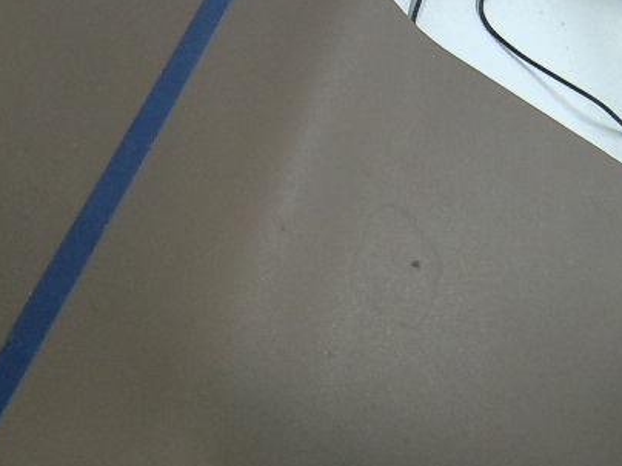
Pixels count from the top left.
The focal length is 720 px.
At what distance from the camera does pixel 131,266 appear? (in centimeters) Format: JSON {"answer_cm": 24.5}
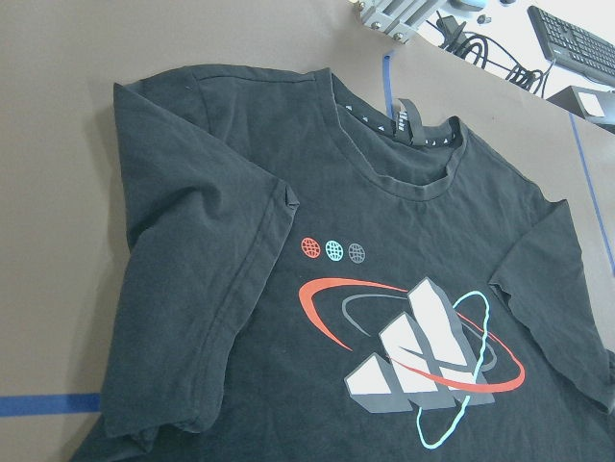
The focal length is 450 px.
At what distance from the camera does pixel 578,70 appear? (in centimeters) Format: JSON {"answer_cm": 104.3}
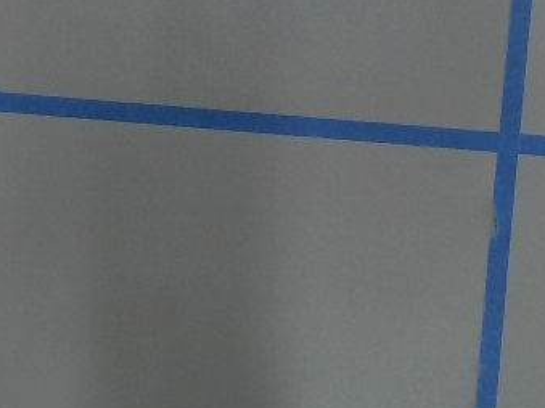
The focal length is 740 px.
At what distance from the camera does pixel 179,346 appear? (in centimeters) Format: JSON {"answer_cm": 37.3}
